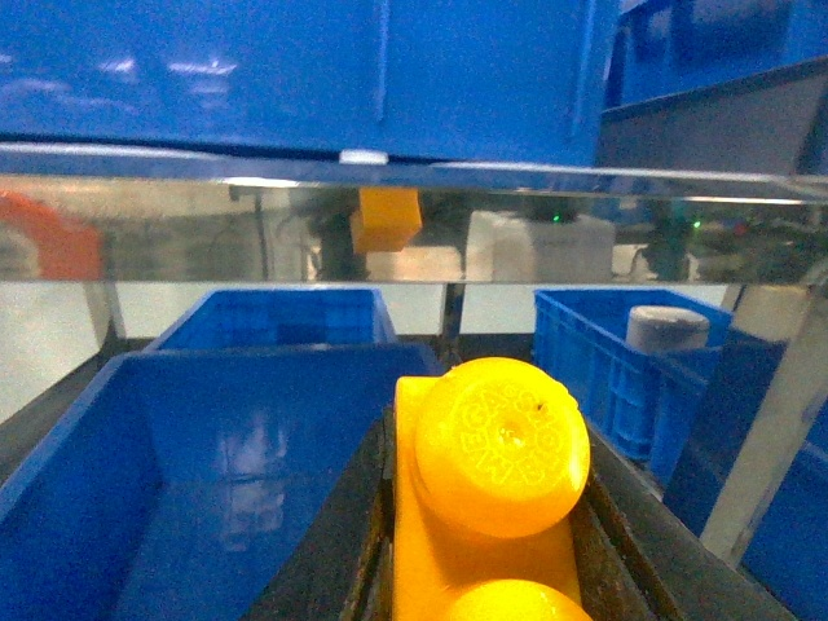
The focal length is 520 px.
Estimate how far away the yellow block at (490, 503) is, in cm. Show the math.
True size ≈ 3.2 cm
Edge pixels: (490, 359), (490, 597)
Apparent size = 597 − 359 = 238 px
Distance from the camera = focal length × true size ÷ apparent size = 520 × 3.2 ÷ 238 = 7.0 cm
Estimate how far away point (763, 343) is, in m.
0.261
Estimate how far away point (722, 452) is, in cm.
29.0
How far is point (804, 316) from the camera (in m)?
0.242
